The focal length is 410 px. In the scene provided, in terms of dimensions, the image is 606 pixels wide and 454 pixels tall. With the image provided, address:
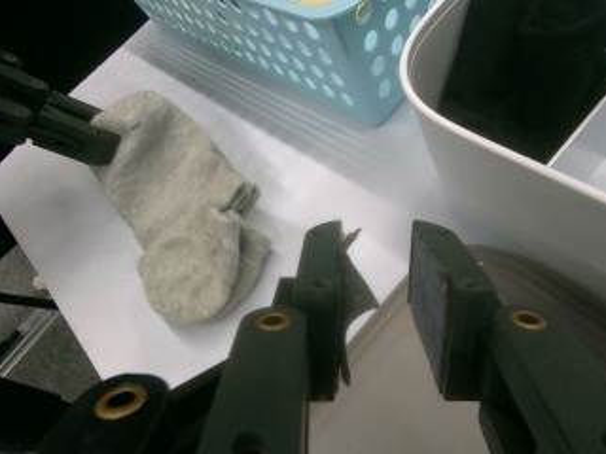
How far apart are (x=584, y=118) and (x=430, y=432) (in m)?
0.124

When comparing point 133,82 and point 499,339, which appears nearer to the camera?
point 499,339

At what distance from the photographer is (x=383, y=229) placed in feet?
0.653

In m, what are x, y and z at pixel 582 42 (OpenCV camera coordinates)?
(0.082, -0.055, 0.114)

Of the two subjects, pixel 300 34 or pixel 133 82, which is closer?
pixel 300 34

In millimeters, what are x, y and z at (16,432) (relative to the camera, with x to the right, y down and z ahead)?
(-267, 192, 407)

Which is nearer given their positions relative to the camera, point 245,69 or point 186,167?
point 186,167

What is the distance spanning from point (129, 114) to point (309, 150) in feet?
0.352

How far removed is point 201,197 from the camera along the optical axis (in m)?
0.239

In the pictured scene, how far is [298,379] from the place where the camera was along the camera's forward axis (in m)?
0.056

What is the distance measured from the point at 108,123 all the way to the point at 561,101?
234mm

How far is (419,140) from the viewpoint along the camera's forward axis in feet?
0.697

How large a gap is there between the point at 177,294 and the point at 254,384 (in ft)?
0.585

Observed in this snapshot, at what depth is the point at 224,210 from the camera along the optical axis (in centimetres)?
22.9

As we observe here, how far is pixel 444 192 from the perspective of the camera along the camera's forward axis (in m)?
0.194

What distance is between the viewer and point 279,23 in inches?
7.70

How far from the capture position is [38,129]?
0.234m
